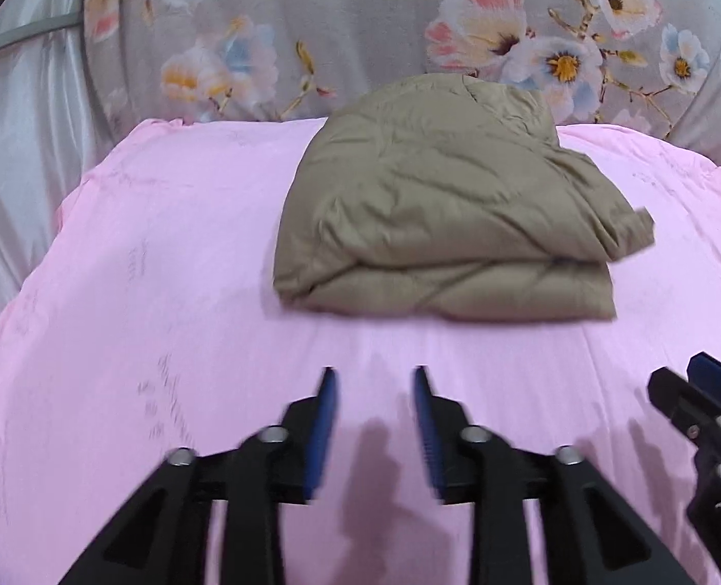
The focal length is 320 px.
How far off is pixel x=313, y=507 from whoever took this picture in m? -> 0.120 metres
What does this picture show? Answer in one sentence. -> A folded khaki padded garment, apparently a jacket, lies on a pink sheet in front of a robot gripper.
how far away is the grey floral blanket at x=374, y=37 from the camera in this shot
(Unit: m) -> 0.394 metres
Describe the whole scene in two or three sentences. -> A folded olive-khaki quilted garment rests on a surface covered with a pink sheet. Behind it hangs grey fabric printed with large pink, white and yellow flowers. Black gripper fingers reach in from the bottom, and part of another dark mechanical piece shows at the right edge.
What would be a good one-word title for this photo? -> Jacket
